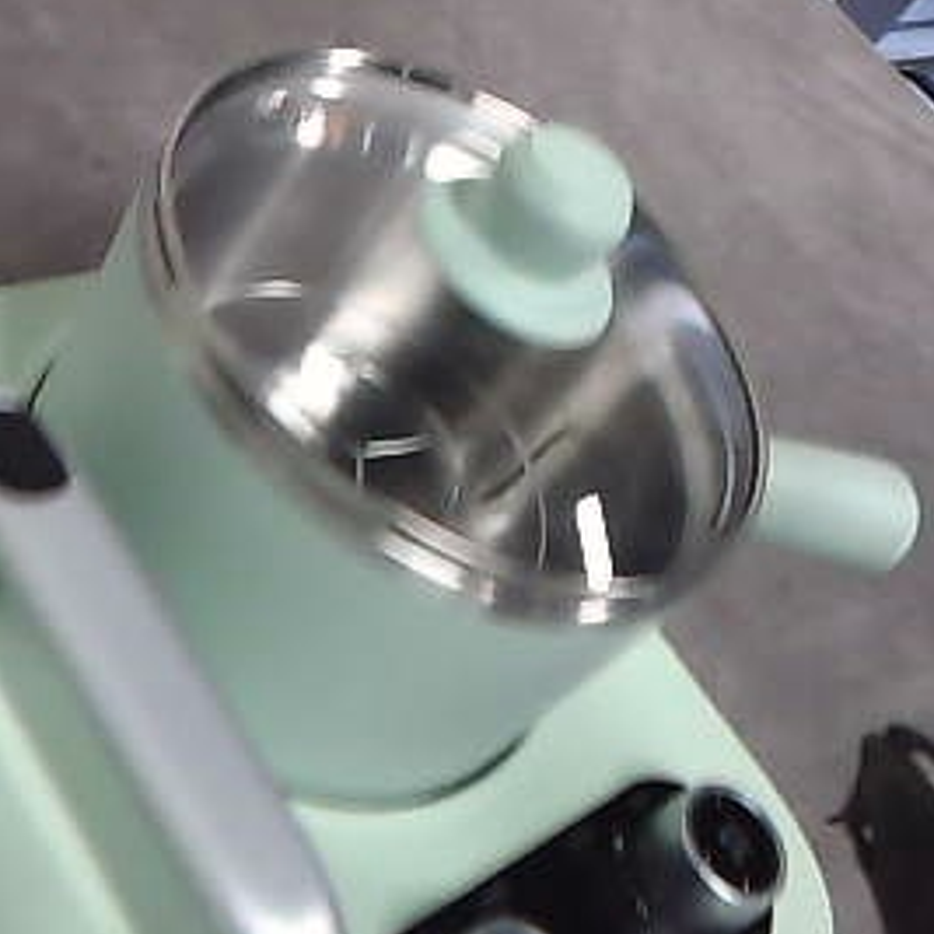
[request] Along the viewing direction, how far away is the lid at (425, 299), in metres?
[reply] approx. 0.349 m
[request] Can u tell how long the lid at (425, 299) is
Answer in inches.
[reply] approx. 5.9 in
